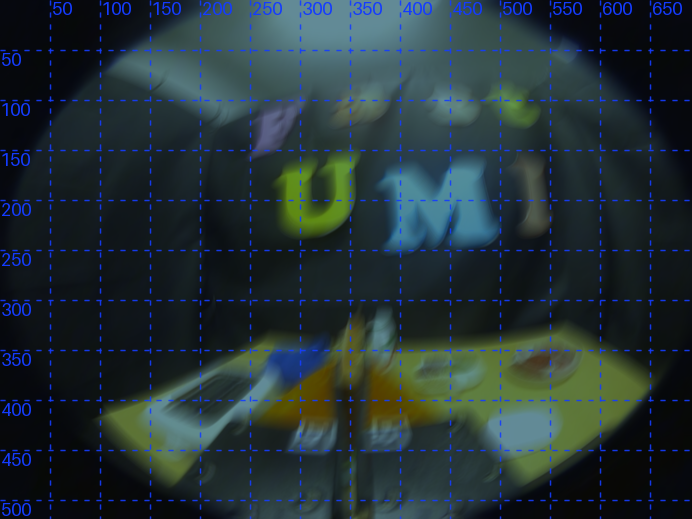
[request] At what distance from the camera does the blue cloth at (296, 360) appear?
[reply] It's roughly 516 millimetres from the lens.
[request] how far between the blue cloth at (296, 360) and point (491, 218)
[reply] approx 735 millimetres
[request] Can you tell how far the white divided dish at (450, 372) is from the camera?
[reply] Close to 466 millimetres.
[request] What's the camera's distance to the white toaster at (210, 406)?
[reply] About 188 millimetres.
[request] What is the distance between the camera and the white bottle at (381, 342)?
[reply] The camera is 466 millimetres from the white bottle at (381, 342).
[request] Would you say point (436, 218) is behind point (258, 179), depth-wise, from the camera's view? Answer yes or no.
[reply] No.
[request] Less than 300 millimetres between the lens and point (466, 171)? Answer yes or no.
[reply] No.
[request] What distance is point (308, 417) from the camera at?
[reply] About 73 millimetres from the camera.
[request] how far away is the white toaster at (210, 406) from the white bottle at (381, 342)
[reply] Around 371 millimetres.
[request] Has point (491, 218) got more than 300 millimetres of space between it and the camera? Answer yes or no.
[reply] Yes.
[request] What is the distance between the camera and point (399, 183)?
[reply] Somewhere near 705 millimetres.
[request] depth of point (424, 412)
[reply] It's 74 millimetres away.
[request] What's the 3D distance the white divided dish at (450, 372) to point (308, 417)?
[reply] Just about 537 millimetres.
